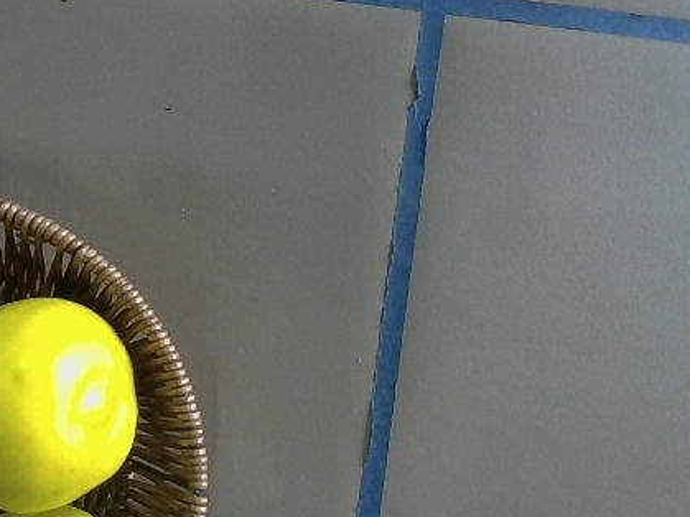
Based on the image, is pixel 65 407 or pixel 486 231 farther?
pixel 486 231

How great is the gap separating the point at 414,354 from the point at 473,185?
79mm

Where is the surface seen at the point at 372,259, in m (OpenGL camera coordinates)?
(0.012, 0.000, -0.337)

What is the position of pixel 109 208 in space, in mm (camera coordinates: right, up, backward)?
(-103, 22, -328)

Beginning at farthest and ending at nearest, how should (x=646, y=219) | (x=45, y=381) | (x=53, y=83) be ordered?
(x=646, y=219), (x=53, y=83), (x=45, y=381)

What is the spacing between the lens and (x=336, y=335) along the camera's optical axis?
1.103 ft

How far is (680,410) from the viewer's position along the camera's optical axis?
1.146 ft

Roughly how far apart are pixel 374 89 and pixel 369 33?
24mm

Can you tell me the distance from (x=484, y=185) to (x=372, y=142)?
5.3 centimetres

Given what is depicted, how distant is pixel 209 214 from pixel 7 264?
87mm

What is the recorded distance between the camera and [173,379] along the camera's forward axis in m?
0.288

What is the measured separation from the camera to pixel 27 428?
24.9cm

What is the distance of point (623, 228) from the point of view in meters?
0.345

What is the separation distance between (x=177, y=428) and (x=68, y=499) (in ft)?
0.156

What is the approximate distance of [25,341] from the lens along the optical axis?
0.255 metres

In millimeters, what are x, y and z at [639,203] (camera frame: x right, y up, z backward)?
(129, 24, -345)

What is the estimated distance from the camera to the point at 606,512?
1.140 feet

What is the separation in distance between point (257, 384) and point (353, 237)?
0.254 feet

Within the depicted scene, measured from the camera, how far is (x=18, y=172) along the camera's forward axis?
1.064 ft

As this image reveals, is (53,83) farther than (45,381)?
Yes

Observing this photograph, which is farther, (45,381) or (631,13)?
(631,13)

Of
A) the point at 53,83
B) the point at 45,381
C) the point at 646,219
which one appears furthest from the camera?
the point at 646,219

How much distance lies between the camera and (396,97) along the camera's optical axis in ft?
1.102
